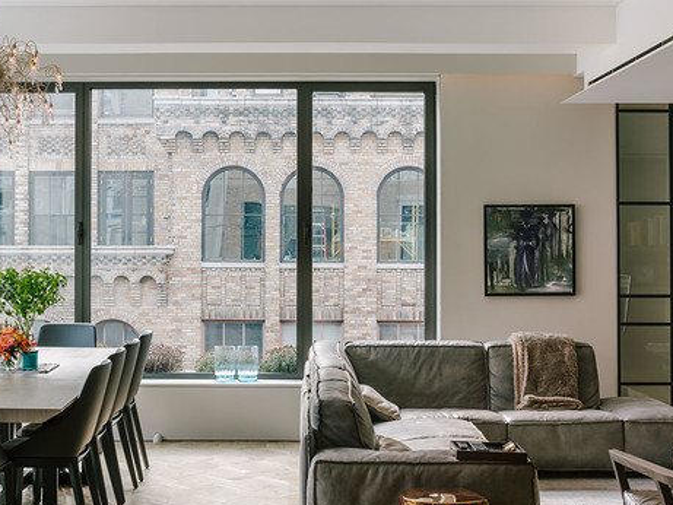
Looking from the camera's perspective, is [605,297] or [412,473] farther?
[605,297]

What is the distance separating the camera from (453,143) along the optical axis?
278 inches

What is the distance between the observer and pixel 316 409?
13.4 feet

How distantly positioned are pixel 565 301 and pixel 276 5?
3120mm

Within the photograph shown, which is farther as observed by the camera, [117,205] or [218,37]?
[117,205]

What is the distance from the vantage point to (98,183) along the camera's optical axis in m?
7.42

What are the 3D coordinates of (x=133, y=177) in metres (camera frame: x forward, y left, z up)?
(7.42, 1.62, 0.60)

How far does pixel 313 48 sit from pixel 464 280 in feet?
6.94

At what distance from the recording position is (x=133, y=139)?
7.44 m

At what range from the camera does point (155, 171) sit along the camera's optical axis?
292 inches

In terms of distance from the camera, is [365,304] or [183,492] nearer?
[183,492]

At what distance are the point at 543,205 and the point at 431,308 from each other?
1.23 metres

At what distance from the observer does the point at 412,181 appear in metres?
7.38

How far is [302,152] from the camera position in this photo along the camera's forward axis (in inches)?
290

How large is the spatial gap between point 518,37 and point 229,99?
99.4 inches

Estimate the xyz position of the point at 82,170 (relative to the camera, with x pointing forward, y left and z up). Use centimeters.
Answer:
(740, 201, 65)

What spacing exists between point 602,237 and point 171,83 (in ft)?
11.9

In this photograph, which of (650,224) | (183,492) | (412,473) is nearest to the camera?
(412,473)

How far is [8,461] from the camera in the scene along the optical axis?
4.30 m

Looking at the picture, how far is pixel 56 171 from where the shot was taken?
7.45 meters

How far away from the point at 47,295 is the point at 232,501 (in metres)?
1.63

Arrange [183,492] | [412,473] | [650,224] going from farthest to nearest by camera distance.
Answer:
[650,224], [183,492], [412,473]

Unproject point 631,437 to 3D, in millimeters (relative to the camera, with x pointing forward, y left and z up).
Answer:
(5734, -1918, -1200)
